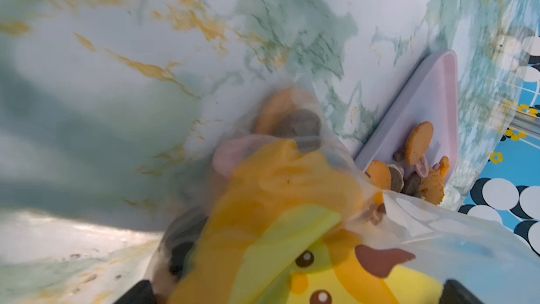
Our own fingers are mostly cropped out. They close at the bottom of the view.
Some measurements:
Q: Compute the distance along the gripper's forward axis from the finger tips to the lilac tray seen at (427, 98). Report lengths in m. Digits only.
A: 0.206
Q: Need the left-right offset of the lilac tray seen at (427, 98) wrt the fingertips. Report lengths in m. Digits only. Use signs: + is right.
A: 0.132
